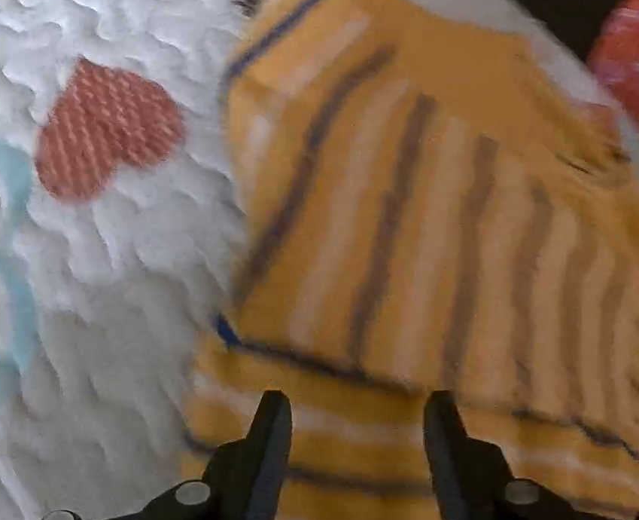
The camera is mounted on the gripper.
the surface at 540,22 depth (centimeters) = 36.9
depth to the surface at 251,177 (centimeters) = 15.1
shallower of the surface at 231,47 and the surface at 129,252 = surface at 129,252
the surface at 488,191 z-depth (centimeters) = 21.4
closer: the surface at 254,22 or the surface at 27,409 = surface at 27,409
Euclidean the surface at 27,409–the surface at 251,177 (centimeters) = 10.6
